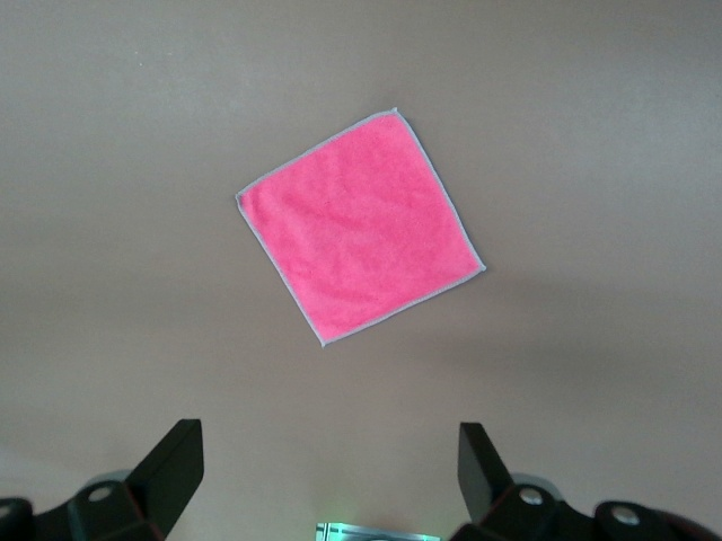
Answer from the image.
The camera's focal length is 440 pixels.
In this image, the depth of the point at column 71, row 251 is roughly 23.1 inches.
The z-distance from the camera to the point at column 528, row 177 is 21.2 inches.
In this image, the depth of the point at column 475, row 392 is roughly 24.2 inches.
